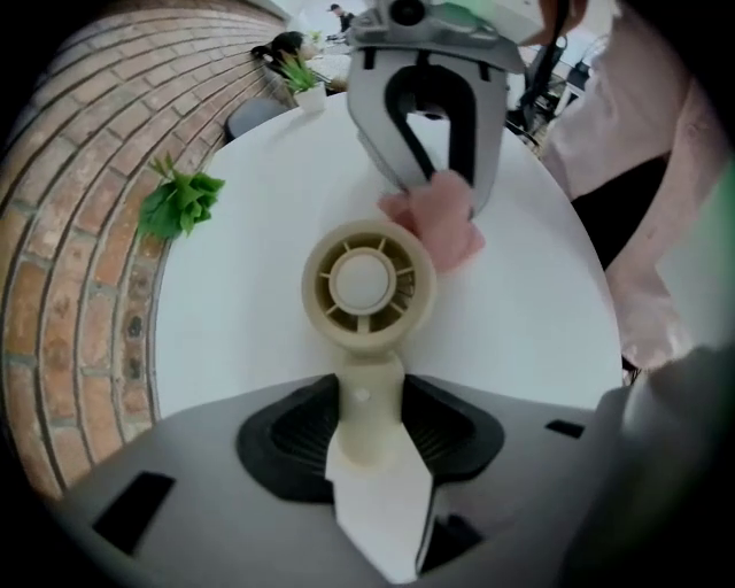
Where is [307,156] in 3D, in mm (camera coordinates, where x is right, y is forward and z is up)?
(-81, 184, 175)

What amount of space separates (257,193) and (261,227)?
0.06 meters

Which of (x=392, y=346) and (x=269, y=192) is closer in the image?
(x=392, y=346)

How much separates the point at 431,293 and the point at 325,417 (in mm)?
82

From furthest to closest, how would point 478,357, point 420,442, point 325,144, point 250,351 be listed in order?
point 325,144 → point 250,351 → point 478,357 → point 420,442

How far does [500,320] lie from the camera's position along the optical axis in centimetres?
10.9

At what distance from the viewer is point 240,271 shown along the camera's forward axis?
0.15 metres

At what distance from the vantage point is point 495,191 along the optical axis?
134 millimetres

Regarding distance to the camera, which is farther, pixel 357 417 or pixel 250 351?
pixel 250 351

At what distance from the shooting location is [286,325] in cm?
13.3

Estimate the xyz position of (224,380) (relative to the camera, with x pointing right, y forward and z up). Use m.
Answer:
(-0.142, 0.128, -0.088)

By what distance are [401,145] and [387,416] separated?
149 mm

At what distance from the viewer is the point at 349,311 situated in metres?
0.09

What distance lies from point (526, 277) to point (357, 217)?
0.15 m

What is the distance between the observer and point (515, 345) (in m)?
0.10

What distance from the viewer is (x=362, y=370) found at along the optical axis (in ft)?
0.29

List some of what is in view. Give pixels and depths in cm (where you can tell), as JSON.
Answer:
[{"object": "white counter", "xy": [540, 333]}, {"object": "small cream fan", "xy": [368, 284], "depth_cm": 8.6}]

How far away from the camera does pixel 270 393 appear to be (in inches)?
4.94
